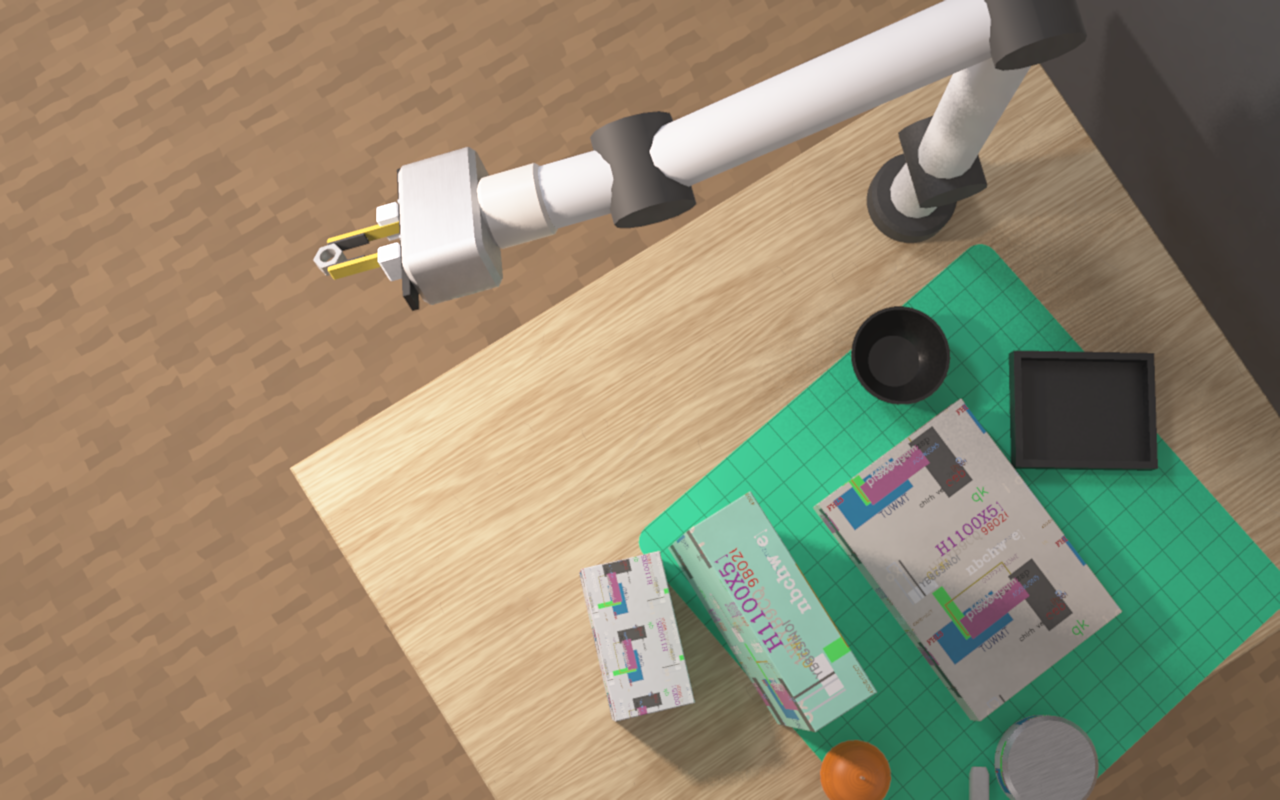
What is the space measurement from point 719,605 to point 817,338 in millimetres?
289

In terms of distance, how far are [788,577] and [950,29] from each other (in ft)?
1.519

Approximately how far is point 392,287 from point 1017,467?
1023 millimetres

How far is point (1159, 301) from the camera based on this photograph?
5.656 ft

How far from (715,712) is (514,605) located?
0.201m

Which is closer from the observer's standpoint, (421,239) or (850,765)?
(421,239)

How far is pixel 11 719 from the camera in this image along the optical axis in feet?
7.633

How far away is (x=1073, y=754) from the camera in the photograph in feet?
5.329

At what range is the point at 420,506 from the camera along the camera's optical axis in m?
1.656

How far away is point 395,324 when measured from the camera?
95.53 inches

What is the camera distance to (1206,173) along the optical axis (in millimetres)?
1865

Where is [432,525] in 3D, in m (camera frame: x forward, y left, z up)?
(1.655, 0.184, -0.111)

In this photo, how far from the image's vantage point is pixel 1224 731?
95.08 inches

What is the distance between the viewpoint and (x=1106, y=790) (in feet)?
7.858

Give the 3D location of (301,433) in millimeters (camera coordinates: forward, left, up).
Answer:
(2399, 434, -43)

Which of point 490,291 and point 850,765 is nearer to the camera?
point 850,765

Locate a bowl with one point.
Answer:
[900, 355]

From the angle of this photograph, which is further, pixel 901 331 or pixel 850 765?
pixel 901 331
